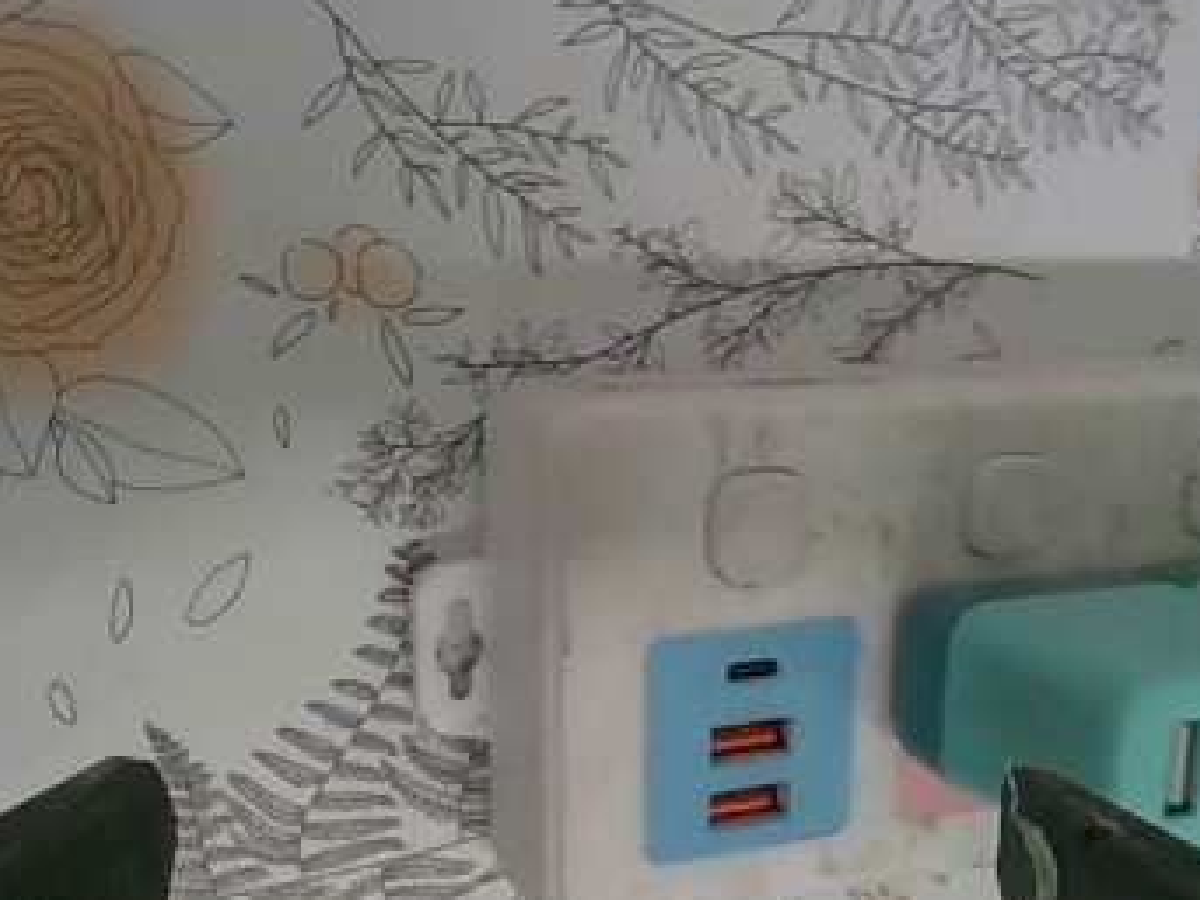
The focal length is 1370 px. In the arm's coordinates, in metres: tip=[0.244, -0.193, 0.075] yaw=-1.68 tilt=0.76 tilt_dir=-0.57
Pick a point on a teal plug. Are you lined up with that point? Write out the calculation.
Teal plug: pixel (1128, 695)
Spot straight below the gripper: (424, 670)
Offset right in the picture ≈ 0.066 m
Offset up in the picture ≈ 0.007 m
Picture right, in the arm's axes = (cos(yaw), sin(yaw)) = (cos(-1.68), sin(-1.68)) = (-0.109, -0.994)
Picture up, in the arm's axes = (-sin(yaw), cos(yaw)) = (0.994, -0.109)
Move = offset right * picture right + offset up * picture up = 0.066 * (-0.109, -0.994) + 0.007 * (0.994, -0.109) = (0.000, -0.066) m
Target = tip + move = (0.244, -0.193) + (0.000, -0.066) = (0.244, -0.259) m
Length of the move = sqrt(0.000^2 + (-0.066)^2) = 0.066 m
Lined up (within 0.02 m)? 0.066 >= 0.02, so no
